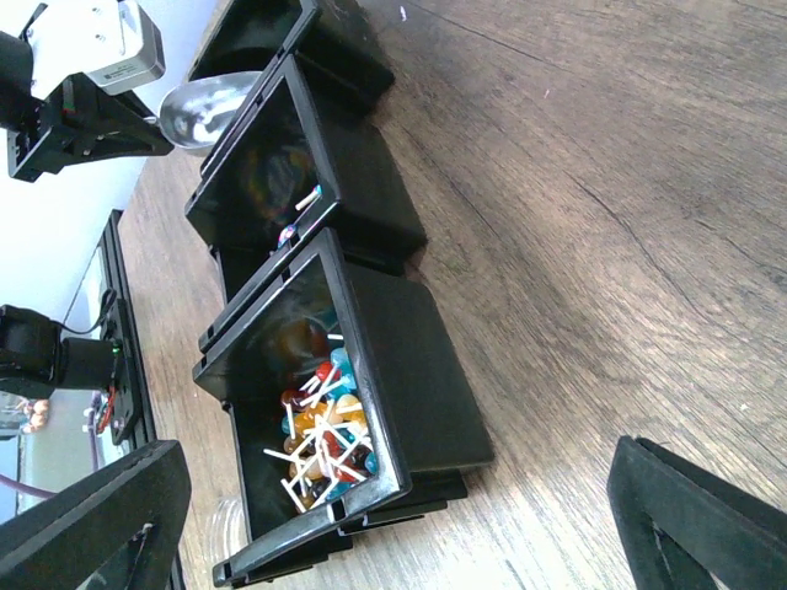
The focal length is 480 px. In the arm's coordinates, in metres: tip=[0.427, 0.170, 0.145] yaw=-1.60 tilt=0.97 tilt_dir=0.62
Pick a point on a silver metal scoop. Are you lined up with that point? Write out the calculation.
Silver metal scoop: pixel (198, 110)
Going straight down, the gripper lands at: (618, 450)
Error right in the image ≈ -0.274 m
Error up in the image ≈ 0.259 m
Image right, in the arm's axes = (cos(yaw), sin(yaw)) = (cos(-1.60), sin(-1.60)) = (-0.029, -1.000)
Image up, in the arm's axes = (-sin(yaw), cos(yaw)) = (1.000, -0.029)
Move = error right × image right + error up × image up = -0.274 × (-0.029, -1.000) + 0.259 × (1.000, -0.029) = (0.267, 0.266) m
New position = tip + move = (0.427, 0.170) + (0.267, 0.266) = (0.694, 0.436) m
Length of the move = √(0.267² + 0.266²) = 0.377 m
Lined up (within 0.02 m)? 0.377 ≥ 0.02, so no
